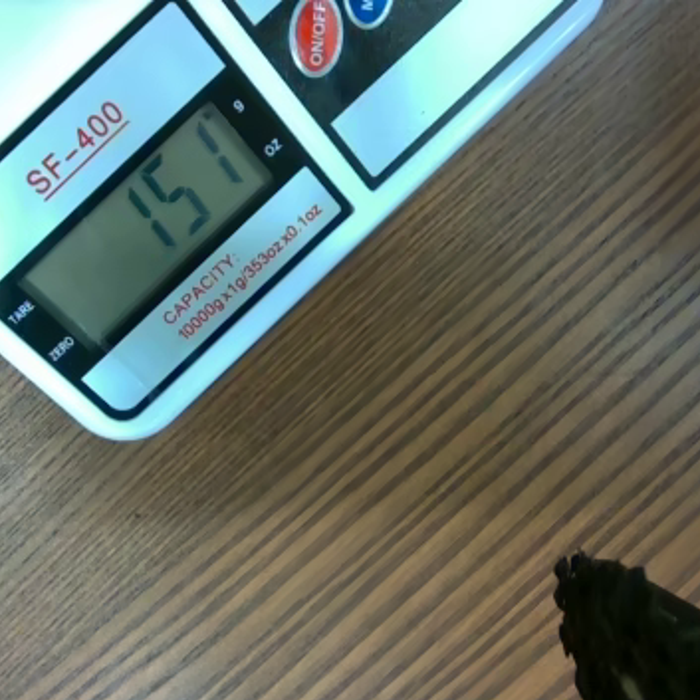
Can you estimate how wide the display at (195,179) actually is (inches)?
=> About 0.8 in across.
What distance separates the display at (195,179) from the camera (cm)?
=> The camera is 12.9 cm from the display at (195,179).
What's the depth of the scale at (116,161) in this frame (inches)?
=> The depth is 4.9 in.
